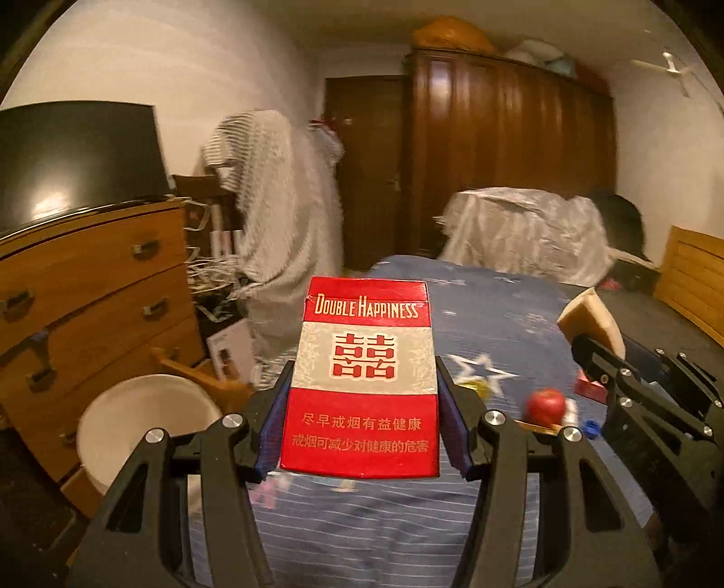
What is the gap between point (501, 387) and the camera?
455 mm

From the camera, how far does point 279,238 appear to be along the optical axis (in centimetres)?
124.2

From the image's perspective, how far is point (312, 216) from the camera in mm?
1568

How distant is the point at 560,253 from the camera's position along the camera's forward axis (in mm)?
1346

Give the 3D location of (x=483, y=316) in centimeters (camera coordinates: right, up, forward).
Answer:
(34.0, -4.2, 74.7)

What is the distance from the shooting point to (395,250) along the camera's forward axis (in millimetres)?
2624

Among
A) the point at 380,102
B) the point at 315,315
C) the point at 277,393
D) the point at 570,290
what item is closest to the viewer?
the point at 277,393

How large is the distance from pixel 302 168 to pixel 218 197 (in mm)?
529

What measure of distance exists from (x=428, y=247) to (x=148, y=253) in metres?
1.843

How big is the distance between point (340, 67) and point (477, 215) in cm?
213.6

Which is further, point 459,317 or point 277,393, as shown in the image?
point 459,317

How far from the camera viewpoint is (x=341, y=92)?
216.7cm

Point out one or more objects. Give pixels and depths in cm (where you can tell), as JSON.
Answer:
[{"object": "white bucket", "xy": [145, 420], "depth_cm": 32.6}, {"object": "blue cap", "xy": [591, 428]}, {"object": "dresser", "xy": [91, 289]}, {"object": "bed", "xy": [497, 308], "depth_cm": 81.6}]

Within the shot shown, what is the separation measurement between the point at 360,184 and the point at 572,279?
1.965m

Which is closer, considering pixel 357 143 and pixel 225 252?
pixel 225 252

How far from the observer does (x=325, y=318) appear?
4.11 inches

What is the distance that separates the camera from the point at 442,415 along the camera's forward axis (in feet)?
0.289

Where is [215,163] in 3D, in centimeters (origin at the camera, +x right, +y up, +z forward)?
(-76.6, 71.1, 114.5)
